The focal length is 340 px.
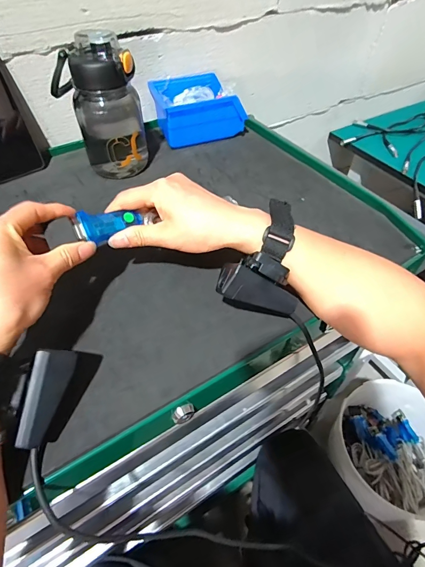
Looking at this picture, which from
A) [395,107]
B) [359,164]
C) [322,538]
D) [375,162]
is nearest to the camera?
[322,538]

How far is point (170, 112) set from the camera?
1.694 feet

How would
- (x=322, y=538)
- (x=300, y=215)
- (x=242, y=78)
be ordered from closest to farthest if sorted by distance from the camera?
(x=300, y=215) → (x=322, y=538) → (x=242, y=78)

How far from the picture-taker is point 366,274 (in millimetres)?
305

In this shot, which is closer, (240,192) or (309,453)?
(240,192)

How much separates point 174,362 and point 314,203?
294mm

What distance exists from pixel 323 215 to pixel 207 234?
207 millimetres

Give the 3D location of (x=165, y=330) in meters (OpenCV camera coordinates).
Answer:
(-0.046, 0.046, 0.327)

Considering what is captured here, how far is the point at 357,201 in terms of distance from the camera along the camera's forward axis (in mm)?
461

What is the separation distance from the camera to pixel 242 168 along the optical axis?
0.516m

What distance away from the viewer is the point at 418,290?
310 millimetres

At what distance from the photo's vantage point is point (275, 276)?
29.5cm

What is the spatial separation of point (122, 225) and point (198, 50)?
41.5 cm

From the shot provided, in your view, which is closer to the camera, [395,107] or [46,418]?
[46,418]

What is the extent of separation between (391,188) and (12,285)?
0.878 m

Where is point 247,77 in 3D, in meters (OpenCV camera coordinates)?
(0.067, -0.397, 0.651)

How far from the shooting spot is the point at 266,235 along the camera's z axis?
0.988ft

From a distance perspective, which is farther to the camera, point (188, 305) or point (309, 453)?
point (309, 453)

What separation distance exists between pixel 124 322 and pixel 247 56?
0.562m

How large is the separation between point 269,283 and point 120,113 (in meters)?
0.329

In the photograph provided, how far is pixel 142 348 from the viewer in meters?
0.315

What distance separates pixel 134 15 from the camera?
0.497 m

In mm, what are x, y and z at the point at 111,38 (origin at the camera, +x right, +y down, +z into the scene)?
(-120, -291, 402)
